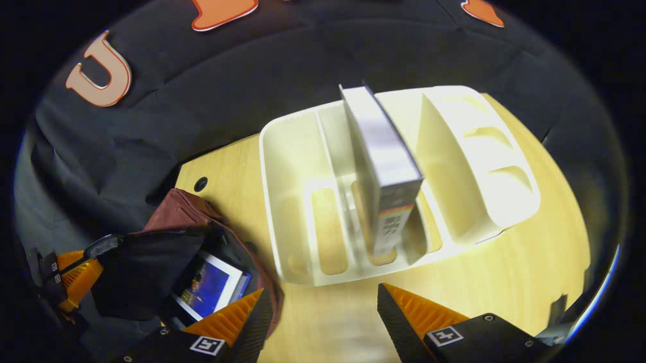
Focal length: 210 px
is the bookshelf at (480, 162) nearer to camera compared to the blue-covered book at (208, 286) yes
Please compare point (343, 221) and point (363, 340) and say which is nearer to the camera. point (363, 340)
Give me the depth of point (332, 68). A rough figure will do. 0.39 m
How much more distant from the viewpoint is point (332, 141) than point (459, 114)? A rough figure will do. 0.09 m
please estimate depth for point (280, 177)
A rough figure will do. 0.31 m
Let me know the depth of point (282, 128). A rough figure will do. 0.29 m
